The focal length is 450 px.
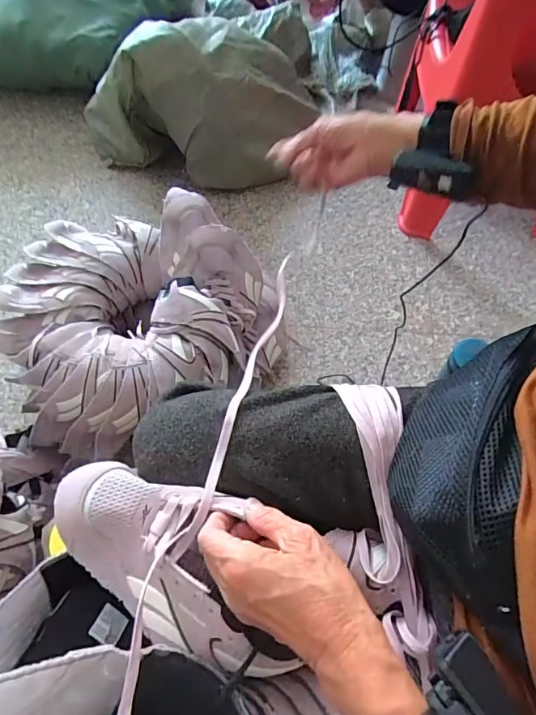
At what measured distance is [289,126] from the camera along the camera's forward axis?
1092mm

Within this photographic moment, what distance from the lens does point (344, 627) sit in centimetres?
26.3

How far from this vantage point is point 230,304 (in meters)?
0.759

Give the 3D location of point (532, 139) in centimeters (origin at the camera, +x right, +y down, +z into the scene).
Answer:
(22.3, -18.4, 38.2)

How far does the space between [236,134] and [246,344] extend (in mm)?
507

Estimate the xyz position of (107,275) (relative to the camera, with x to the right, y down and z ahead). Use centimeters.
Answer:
(-27.1, -13.8, 76.1)

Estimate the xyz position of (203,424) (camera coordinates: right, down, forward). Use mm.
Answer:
(-57, 60, 401)

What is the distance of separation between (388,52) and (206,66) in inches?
16.40

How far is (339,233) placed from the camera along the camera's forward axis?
1.060 m

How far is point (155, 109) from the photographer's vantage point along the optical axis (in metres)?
0.978

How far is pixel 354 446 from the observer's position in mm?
410

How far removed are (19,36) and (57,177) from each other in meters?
0.349

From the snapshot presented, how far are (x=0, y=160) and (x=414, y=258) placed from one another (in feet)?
3.651

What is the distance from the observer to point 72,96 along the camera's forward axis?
1.275 m

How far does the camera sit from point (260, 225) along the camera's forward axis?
1.080 m

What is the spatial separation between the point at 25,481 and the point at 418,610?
2.046 feet

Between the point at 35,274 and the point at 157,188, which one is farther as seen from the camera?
the point at 157,188

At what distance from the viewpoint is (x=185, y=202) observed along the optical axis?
2.527ft

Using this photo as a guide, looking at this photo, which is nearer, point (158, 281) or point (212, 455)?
point (212, 455)

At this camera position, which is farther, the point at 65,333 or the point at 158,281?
the point at 158,281

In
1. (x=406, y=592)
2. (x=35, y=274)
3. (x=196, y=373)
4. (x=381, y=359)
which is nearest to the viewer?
(x=406, y=592)

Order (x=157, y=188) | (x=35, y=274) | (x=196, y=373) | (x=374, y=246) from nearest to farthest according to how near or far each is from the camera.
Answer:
(x=196, y=373) < (x=35, y=274) < (x=374, y=246) < (x=157, y=188)

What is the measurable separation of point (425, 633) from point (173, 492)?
229 millimetres
